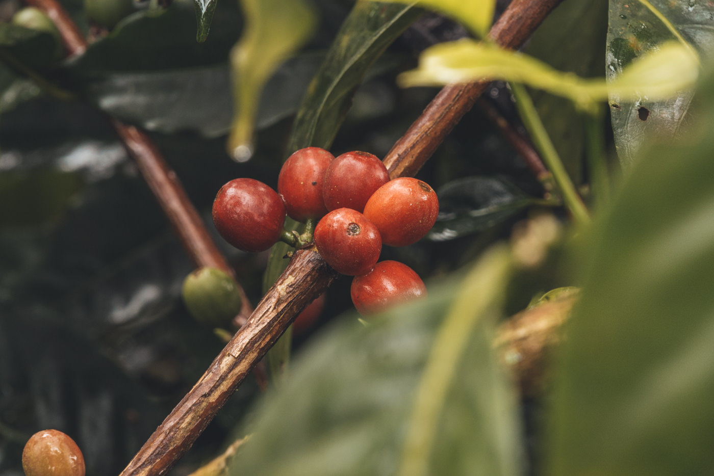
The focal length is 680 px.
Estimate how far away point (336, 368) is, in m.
0.092
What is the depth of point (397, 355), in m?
0.093
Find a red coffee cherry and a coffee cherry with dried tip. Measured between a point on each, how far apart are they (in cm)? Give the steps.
Red coffee cherry: pixel (304, 183), depth ≈ 13.9 cm
Coffee cherry with dried tip: pixel (403, 210), depth ≈ 12.7 cm
Offset across the image ≈ 2.0 cm
Depth offset = 13.9 - 12.7 = 1.2 cm
Total distance = √(offset across the image² + depth offset²) = √(2.0² + 1.2²) = 2.3 cm
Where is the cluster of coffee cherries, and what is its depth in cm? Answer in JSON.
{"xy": [337, 217], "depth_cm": 12.4}
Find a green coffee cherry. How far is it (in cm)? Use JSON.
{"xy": [211, 297], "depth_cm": 16.9}
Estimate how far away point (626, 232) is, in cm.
8.5
